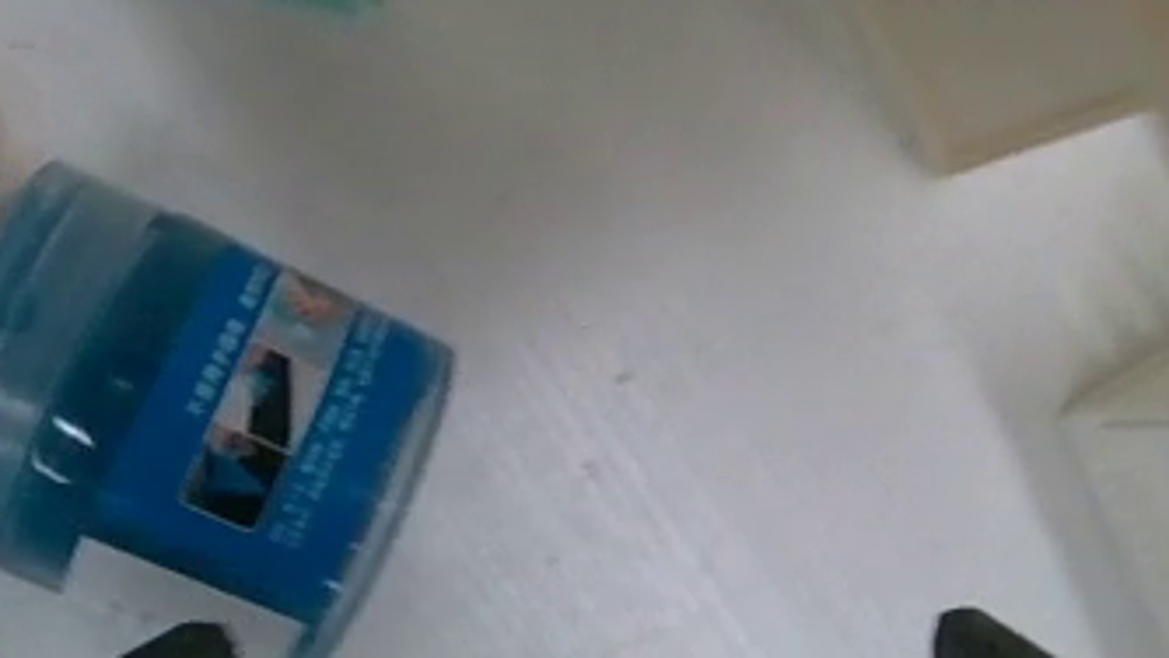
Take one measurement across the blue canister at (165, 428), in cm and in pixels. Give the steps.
Actual span ≈ 5.8 cm
Edge pixels: (94, 595), (243, 248)
Apparent span = √((243 − 94)² + (595 − 248)²) = 378 px
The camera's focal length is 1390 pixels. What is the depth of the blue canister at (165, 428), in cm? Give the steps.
Depth = focal length × actual span ÷ apparent span = 1390 × 5.8 ÷ 378 = 21.3 cm
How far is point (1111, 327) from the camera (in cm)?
32.4
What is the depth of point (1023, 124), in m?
0.273
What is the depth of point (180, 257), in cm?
21.0
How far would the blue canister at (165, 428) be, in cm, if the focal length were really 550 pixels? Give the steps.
Depth = focal length × actual span ÷ apparent span = 550 × 5.8 ÷ 378 = 8.4 cm
